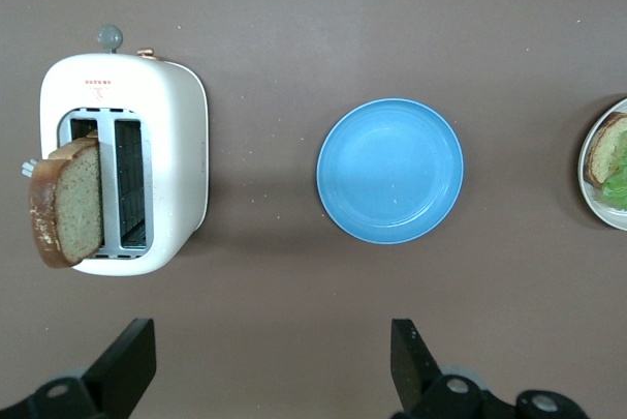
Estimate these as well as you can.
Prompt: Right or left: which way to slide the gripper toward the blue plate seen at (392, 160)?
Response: Right

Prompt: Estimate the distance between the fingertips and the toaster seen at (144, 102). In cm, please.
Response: 28.5 centimeters

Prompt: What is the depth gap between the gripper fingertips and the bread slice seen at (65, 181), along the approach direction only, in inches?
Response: 6.8 inches

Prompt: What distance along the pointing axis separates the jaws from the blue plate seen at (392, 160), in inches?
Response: 15.4 inches

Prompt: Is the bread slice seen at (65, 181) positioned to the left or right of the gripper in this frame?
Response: Left

